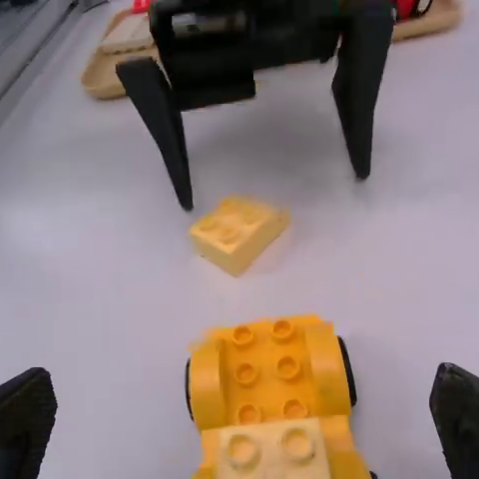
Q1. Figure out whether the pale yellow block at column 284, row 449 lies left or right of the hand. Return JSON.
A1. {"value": "right"}

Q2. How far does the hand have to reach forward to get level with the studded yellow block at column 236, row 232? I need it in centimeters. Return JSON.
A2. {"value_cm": 11.4}

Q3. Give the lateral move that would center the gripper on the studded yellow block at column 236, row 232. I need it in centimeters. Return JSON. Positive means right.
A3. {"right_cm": -0.3}

